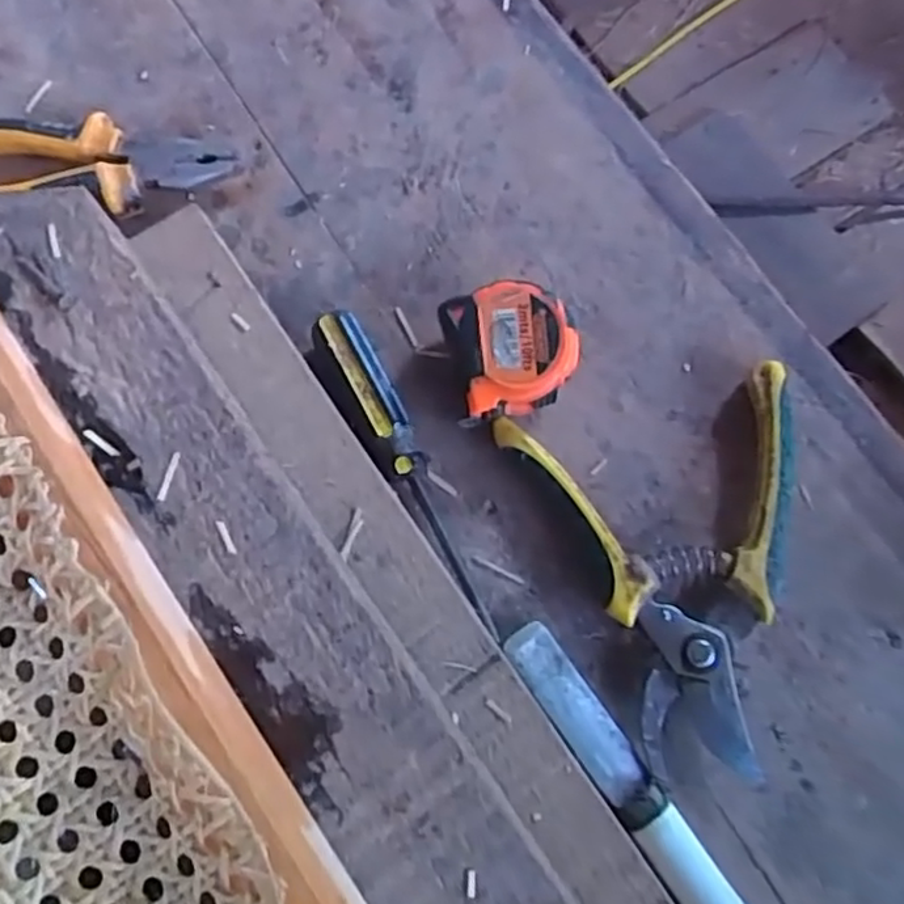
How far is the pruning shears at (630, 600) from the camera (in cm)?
36.6
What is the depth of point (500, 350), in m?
0.36
